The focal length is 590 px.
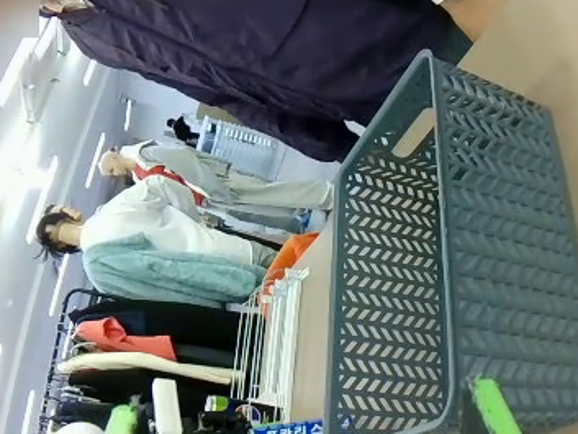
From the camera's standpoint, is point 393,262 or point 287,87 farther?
point 287,87

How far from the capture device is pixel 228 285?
1.926 meters

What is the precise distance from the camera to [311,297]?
44.41 inches

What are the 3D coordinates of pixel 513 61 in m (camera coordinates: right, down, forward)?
(0.232, -0.161, 0.570)

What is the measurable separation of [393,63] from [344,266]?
1.073 feet

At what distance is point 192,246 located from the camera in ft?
6.298

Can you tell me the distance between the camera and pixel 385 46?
73.0 cm

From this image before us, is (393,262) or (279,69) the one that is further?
(279,69)

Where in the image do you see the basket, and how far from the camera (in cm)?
(451, 271), 37.1 cm

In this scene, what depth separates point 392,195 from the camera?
1.951ft

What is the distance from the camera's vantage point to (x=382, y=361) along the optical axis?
0.522 metres

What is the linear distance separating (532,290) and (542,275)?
1.6 centimetres

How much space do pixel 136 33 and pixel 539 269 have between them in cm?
61.3

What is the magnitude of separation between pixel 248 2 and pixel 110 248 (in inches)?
51.23

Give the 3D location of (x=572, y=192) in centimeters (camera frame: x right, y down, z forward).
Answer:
(22.7, -1.9, 43.9)

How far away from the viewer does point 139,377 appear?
1.530 m

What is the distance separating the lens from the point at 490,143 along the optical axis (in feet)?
1.417

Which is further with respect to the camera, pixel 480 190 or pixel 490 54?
pixel 490 54
